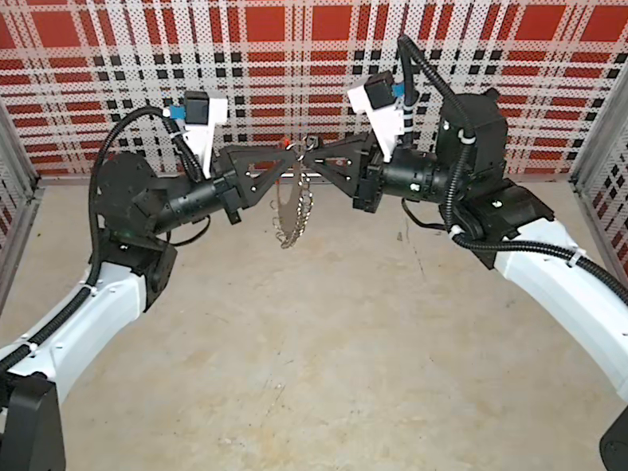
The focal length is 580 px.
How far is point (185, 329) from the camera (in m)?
1.010
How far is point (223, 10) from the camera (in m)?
1.002
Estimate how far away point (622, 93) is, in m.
1.094
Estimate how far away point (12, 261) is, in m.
1.143
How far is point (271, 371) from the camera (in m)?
0.964
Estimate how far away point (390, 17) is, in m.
1.017
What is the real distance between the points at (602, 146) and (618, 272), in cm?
25.5
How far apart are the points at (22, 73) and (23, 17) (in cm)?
12.3
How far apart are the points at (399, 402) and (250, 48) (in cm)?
66.5
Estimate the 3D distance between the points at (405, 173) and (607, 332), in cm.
26.3
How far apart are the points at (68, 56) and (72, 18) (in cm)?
7.9
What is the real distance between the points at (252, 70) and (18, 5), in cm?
41.4
